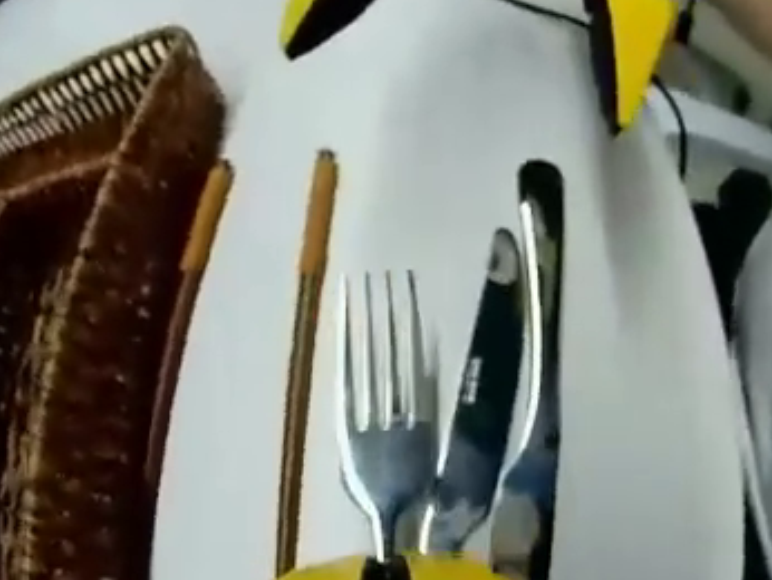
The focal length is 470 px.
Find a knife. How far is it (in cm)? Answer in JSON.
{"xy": [462, 491], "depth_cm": 13.6}
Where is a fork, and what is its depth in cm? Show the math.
Pixel: (384, 387)
Edge pixels: (340, 416), (433, 416)
Apparent span = 433 - 340 = 93 px
Physical span ≈ 2.8 cm
Depth = focal length * physical span / apparent span = 470 * 2.8 / 93 = 14.2 cm
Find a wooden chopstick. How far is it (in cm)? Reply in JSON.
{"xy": [324, 172], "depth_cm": 18.3}
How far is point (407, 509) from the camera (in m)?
0.13
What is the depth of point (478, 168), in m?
0.18
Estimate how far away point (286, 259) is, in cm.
17.6
